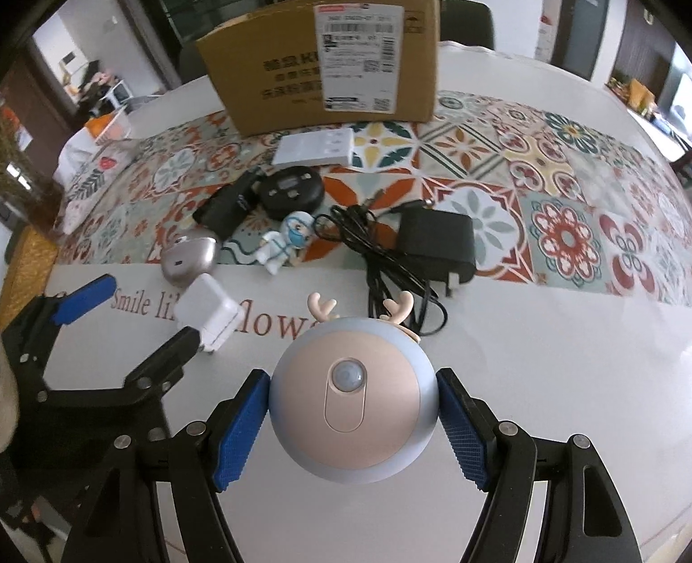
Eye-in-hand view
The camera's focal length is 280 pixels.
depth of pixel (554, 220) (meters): 0.19
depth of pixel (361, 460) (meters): 0.08
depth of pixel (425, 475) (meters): 0.14
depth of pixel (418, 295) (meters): 0.17
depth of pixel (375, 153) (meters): 0.25
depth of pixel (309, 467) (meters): 0.09
